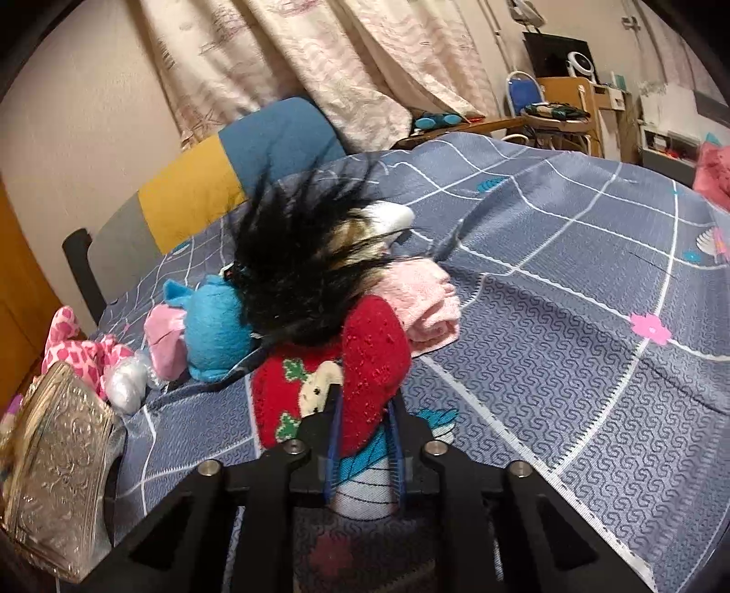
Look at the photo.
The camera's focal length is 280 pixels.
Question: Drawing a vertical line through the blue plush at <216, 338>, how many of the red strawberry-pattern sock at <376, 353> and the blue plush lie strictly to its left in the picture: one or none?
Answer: none

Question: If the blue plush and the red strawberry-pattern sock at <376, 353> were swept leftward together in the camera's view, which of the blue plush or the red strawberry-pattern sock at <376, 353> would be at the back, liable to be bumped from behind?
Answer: the red strawberry-pattern sock

